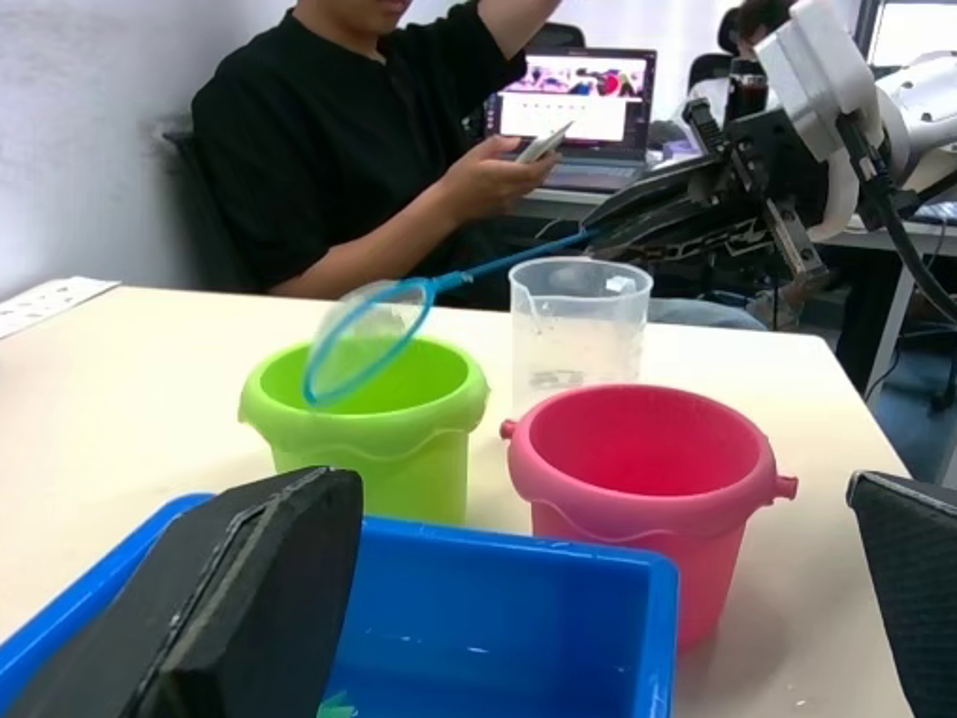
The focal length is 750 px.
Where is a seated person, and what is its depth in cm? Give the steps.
Position in the image: (409, 151)
Endpoints: (194, 149), (515, 149)
Size in pixels = 515 - 194 = 321 px
Actual size ~ 37.1 cm
Distance from the camera = focal length * actual size / size in pixels = 750 * 37.1 / 321 = 86.7 cm
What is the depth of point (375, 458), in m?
0.317
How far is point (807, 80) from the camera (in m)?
0.256
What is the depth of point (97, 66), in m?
0.756
